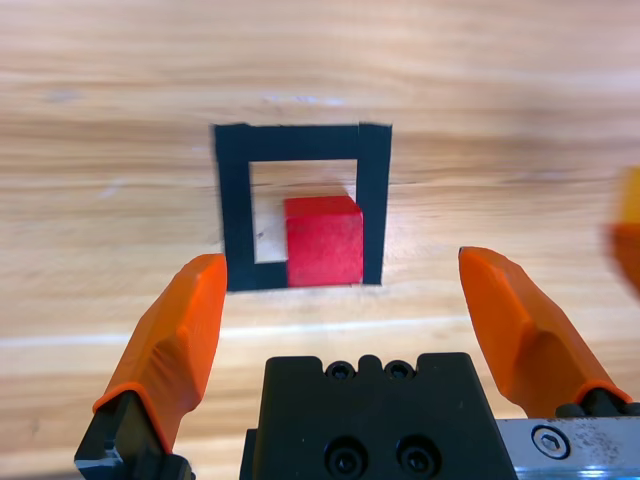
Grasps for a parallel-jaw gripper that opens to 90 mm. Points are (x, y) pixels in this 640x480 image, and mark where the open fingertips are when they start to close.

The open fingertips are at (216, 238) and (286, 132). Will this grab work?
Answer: No

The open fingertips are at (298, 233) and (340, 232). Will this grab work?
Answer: No

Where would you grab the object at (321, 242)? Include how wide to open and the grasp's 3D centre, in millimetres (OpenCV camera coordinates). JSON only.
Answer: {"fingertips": [[266, 235], [370, 230]], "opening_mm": 61, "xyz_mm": [0, -6, 230]}

